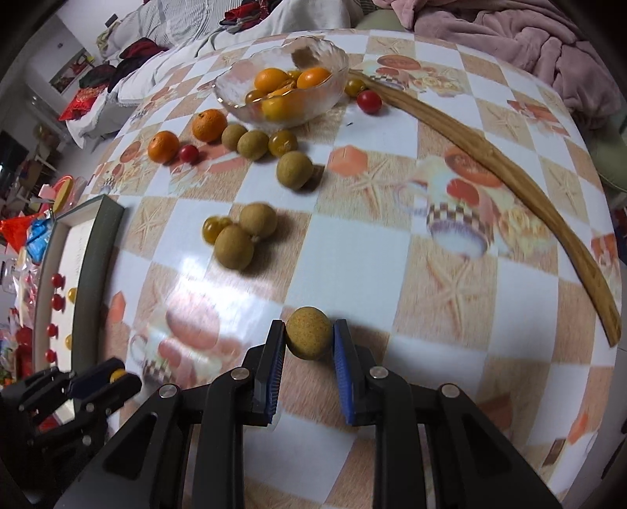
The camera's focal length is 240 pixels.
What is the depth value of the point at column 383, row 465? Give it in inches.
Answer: 1.6
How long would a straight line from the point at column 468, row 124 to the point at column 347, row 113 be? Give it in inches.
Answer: 4.5
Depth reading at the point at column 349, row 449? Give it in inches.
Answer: 4.4
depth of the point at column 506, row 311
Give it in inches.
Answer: 4.4
